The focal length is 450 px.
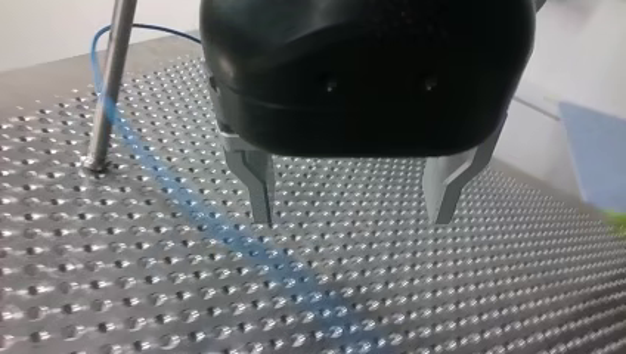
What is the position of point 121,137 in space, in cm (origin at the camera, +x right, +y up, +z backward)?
(-15.9, 4.3, -36.4)

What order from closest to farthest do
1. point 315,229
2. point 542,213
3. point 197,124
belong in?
point 315,229, point 197,124, point 542,213

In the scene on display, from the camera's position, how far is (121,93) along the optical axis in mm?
423

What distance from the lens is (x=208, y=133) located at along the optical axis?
425 millimetres

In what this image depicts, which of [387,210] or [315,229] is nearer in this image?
[315,229]

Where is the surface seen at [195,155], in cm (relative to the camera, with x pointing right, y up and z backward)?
(-10.5, 3.0, -38.5)

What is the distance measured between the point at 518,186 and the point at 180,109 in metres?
0.480

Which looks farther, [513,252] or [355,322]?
[513,252]

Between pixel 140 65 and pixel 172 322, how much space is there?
34.6 cm

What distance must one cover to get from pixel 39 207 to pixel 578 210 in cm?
68.7

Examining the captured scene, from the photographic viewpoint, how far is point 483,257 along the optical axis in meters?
0.438

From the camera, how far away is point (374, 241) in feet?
1.258

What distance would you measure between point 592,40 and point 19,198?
136.5 centimetres

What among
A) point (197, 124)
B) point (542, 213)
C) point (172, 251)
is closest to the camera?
point (172, 251)

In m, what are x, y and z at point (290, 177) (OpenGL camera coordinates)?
(-0.026, 0.012, -0.416)

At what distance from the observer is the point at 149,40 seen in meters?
0.563

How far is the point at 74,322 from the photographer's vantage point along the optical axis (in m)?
0.219

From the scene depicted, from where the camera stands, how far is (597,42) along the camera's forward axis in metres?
1.198

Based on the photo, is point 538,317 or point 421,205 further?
point 421,205

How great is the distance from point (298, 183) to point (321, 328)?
0.549 ft

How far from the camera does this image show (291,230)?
349 millimetres

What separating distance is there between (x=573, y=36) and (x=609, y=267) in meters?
0.906

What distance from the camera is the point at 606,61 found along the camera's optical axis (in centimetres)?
120.8
